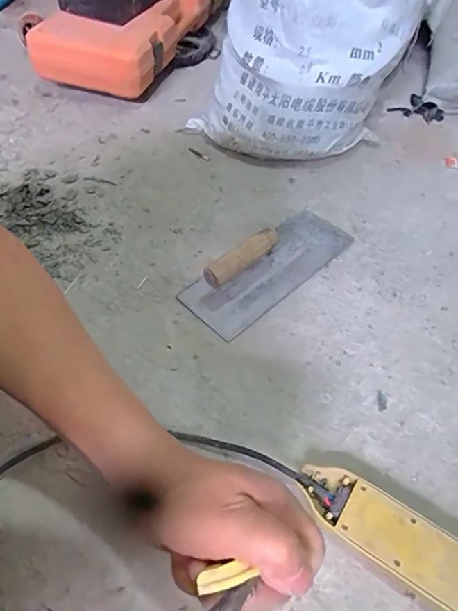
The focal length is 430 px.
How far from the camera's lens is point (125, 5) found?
0.884m

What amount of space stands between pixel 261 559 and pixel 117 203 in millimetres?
627

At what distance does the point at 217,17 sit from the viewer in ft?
3.920

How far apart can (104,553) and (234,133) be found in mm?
684

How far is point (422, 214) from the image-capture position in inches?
28.54

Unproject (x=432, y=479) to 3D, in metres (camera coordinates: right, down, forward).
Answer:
(0.216, 0.184, 0.455)

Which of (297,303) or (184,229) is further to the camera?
(184,229)

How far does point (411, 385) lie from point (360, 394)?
6.9cm

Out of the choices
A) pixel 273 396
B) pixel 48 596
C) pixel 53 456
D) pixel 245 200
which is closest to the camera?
pixel 48 596

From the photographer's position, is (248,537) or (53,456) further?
(53,456)

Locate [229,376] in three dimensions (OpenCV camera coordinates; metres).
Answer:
(0.000, 0.087, 0.527)

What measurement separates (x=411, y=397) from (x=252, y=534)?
1.221ft

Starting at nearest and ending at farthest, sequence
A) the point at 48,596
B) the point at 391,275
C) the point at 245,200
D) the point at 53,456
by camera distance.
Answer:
the point at 48,596
the point at 53,456
the point at 391,275
the point at 245,200

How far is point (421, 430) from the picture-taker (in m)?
0.495

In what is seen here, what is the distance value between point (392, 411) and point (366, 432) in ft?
0.148

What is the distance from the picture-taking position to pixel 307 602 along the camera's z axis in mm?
386

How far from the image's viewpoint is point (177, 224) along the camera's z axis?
0.705 m

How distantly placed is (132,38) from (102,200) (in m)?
0.392

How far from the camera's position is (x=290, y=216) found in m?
0.722

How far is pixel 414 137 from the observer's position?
879mm

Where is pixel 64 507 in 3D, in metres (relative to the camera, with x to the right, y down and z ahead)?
(-0.164, 0.203, 0.431)

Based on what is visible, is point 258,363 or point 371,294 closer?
point 258,363

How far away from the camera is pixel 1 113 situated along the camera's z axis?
34.46 inches
